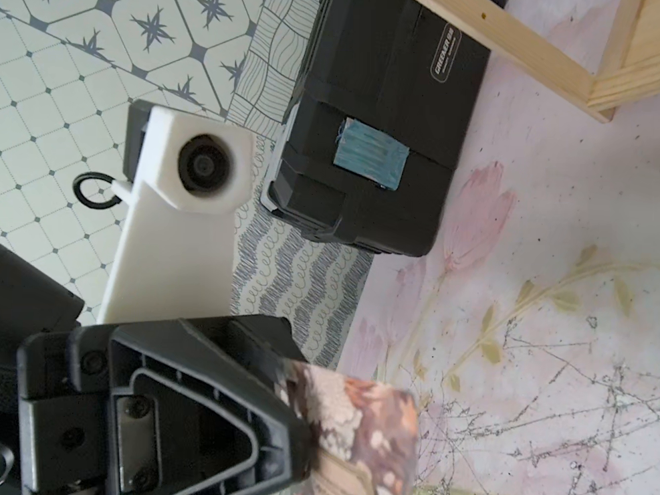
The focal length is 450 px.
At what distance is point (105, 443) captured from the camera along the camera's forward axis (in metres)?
0.16

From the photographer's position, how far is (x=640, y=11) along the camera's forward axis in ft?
0.91

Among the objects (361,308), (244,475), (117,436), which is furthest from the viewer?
(361,308)

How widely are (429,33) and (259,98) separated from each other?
276 mm

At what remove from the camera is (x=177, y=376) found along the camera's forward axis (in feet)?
0.47

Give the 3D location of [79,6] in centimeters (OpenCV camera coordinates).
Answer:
(-29.6, -26.7, 62.1)

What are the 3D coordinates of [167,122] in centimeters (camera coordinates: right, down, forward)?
(-5.5, -4.0, 17.1)

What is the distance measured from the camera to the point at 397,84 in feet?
1.55

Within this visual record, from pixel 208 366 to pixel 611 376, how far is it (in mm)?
220

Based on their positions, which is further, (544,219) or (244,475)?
(544,219)

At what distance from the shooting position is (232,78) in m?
0.66

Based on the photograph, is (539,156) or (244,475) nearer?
(244,475)

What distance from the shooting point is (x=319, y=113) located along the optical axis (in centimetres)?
46.2

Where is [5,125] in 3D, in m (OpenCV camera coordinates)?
(-0.382, -0.131, 0.615)

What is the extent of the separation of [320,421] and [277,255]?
574 millimetres

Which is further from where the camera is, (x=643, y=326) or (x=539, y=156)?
(x=539, y=156)

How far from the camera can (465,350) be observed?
37.3 centimetres

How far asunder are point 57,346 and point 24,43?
1.901 ft

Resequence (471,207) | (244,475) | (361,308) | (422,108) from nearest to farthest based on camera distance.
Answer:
(244,475)
(471,207)
(422,108)
(361,308)

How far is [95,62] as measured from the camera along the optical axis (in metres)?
0.63

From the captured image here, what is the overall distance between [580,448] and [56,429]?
251 millimetres

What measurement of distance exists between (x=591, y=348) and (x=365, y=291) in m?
0.43

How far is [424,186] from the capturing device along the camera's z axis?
0.49 metres
